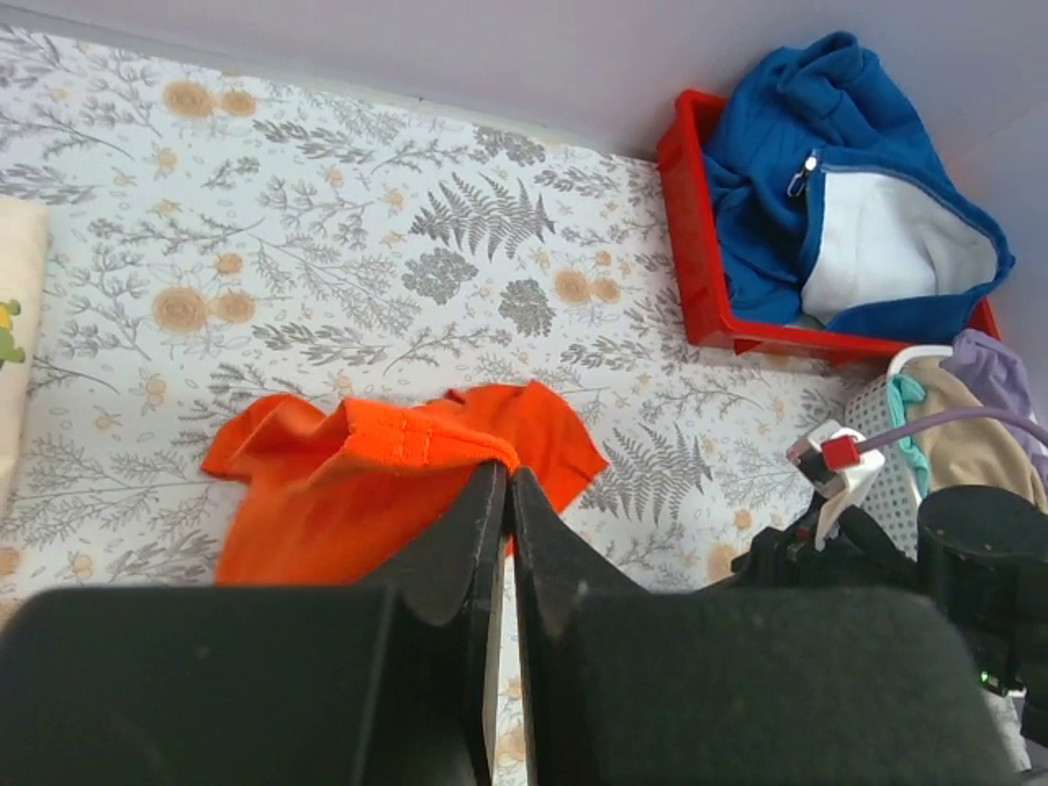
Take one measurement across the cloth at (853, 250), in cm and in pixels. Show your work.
True size ~ 34.3 cm
Edge pixels: (736, 88), (918, 341)
Apparent size = sqrt((918 - 736)**2 + (341 - 88)**2) = 312 px
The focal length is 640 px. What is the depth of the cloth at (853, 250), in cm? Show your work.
Depth = focal length * true size / apparent size = 640 * 34.3 / 312 = 70.4 cm
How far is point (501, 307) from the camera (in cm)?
61.4
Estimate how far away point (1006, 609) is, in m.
0.334
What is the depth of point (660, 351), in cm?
67.1
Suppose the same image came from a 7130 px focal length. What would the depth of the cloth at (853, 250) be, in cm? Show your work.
Depth = focal length * true size / apparent size = 7130 * 34.3 / 312 = 783.8 cm
